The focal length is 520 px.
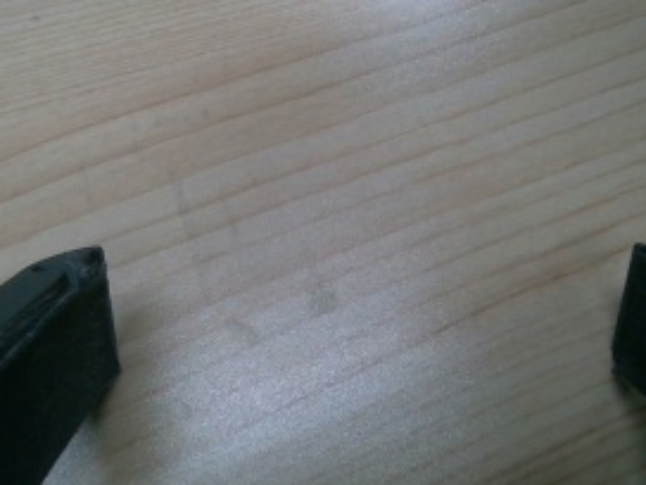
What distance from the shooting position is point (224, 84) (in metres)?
0.136

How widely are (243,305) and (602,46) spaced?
12.3 cm

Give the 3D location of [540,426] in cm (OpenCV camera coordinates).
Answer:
(4.5, 3.8, 10.7)

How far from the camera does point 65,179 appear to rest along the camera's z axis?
12.4 centimetres

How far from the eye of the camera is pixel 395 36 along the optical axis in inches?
5.70

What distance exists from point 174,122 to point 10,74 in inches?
1.88

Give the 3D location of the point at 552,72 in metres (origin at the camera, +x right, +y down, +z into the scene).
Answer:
(0.063, -0.047, 0.142)

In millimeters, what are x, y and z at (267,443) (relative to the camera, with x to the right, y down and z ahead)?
(-11, 41, 104)

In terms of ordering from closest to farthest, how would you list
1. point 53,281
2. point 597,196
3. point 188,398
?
1. point 53,281
2. point 188,398
3. point 597,196

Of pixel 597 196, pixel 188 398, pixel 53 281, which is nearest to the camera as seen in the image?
pixel 53 281

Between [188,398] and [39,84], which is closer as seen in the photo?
[188,398]

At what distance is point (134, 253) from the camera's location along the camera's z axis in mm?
118

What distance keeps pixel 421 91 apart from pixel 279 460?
0.320 feet

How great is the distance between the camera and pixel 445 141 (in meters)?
0.133

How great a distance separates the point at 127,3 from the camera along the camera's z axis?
0.146m

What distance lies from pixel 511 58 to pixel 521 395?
9.1 centimetres

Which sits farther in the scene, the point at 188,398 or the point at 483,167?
the point at 483,167

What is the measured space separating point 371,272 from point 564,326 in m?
0.044

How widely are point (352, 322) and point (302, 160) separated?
0.042 m

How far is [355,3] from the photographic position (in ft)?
0.488

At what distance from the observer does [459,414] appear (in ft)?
0.353

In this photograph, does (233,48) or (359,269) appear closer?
(359,269)

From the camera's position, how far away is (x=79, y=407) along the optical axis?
79 mm
